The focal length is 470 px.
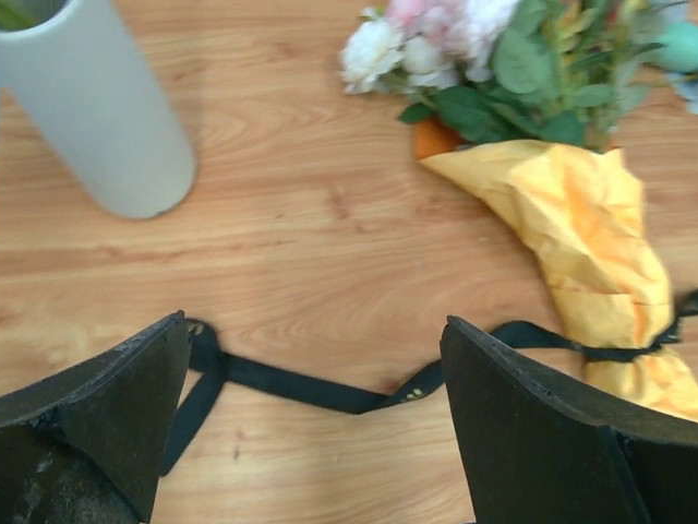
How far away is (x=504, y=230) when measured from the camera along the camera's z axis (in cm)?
45.6

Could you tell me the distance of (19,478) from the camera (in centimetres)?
6.0

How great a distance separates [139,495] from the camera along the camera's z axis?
0.10m

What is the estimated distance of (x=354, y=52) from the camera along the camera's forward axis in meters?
0.43

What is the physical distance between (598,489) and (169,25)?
0.55 meters

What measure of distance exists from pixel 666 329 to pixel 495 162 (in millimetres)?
188

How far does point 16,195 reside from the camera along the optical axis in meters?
0.41

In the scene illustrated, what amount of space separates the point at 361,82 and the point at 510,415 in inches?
15.85

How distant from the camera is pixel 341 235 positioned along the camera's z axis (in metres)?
0.44

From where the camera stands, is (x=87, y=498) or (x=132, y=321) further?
(x=132, y=321)

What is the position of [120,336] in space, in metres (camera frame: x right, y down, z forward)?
(-0.197, 0.064, 0.391)

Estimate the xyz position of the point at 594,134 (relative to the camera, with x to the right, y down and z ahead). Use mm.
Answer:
(204, -106, 405)

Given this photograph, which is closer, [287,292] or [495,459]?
[495,459]

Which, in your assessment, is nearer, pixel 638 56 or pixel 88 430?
pixel 88 430

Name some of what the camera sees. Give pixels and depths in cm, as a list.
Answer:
- vase [105,120]: 29.1 cm

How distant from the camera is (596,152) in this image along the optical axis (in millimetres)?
392

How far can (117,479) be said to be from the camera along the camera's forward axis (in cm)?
9.0

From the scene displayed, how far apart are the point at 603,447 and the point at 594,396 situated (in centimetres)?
2.3
